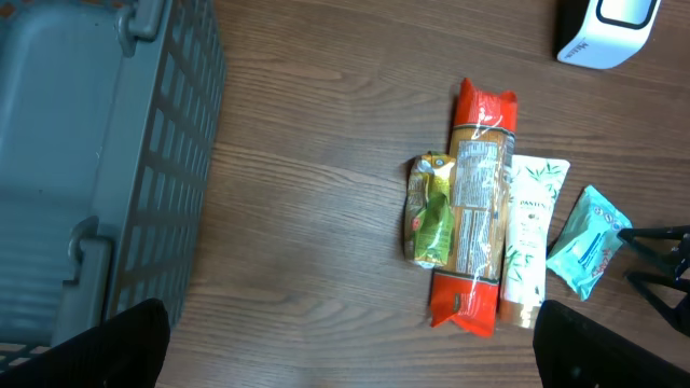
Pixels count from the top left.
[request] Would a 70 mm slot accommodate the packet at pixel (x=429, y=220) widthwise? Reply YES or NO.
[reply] YES
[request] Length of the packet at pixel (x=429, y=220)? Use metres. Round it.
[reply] ~0.13 m
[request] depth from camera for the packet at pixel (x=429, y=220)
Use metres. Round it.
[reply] ~0.39 m
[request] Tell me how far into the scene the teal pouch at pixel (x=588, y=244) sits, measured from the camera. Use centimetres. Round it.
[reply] ~44 cm
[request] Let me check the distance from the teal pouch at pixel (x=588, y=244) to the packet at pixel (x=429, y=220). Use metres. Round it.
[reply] ~0.22 m
